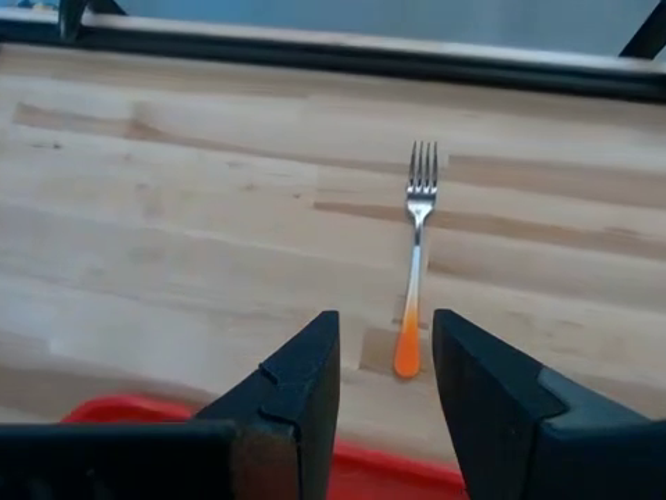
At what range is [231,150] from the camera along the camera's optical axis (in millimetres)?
451

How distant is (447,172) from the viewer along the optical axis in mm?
411

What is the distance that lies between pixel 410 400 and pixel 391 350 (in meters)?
0.04

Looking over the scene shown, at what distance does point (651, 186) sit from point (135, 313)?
481mm

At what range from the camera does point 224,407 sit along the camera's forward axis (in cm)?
6.1

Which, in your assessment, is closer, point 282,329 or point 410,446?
point 410,446

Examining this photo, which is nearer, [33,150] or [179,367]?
[179,367]

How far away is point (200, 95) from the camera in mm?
470

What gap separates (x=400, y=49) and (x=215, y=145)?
0.20 metres

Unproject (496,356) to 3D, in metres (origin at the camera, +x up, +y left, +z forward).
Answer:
(-0.019, -0.029, 0.079)

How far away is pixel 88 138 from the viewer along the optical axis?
48.2 cm

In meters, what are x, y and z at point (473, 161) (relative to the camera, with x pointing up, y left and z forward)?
(0.081, -0.130, 0.409)

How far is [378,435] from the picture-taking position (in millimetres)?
375

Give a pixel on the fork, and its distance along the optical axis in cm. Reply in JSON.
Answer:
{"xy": [414, 260], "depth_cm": 39.7}

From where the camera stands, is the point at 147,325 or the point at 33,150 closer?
the point at 147,325

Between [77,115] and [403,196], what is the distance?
362mm

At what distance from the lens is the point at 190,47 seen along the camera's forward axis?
1.547 ft

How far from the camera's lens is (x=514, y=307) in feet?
1.24
